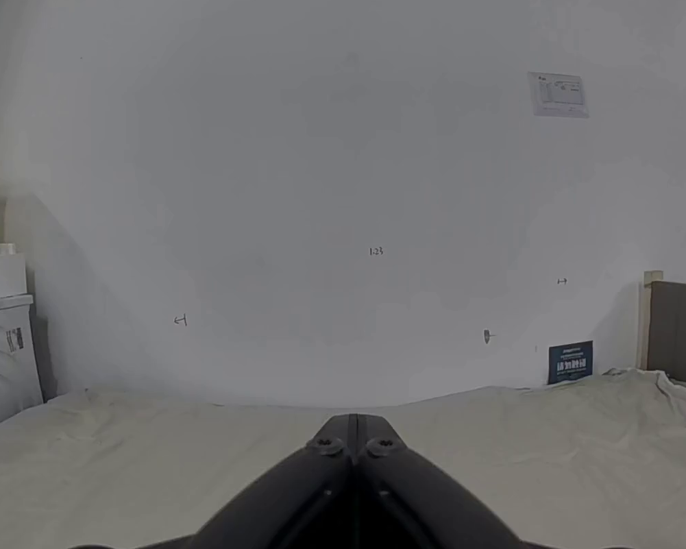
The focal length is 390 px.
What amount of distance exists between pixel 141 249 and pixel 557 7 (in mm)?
1735

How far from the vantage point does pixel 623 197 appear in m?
1.10

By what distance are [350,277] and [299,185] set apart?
12.69 inches

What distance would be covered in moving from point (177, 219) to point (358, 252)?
595 mm

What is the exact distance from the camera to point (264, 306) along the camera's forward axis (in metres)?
1.18

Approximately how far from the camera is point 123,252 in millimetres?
1200

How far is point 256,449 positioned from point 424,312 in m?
0.63

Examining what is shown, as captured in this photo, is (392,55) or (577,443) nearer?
(577,443)

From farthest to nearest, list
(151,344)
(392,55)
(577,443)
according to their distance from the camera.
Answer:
(151,344) > (392,55) > (577,443)

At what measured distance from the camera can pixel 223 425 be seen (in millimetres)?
980

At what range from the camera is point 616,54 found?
1064 millimetres

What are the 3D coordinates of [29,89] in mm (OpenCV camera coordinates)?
(-1374, -770, 1191)

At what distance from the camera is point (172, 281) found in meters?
1.20

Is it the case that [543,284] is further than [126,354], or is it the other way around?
[126,354]

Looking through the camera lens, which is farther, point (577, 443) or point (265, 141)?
point (265, 141)

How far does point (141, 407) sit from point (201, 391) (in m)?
0.21

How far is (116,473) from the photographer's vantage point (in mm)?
674

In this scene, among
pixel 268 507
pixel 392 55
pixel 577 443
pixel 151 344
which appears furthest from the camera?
pixel 151 344

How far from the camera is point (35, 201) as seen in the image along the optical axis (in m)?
1.21

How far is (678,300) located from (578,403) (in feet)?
1.48

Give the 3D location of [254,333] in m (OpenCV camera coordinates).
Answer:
(-0.276, 0.186, 1.188)

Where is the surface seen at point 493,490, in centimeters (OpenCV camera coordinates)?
(27.4, 40.4, 61.6)

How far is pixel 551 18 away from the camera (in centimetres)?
107.1
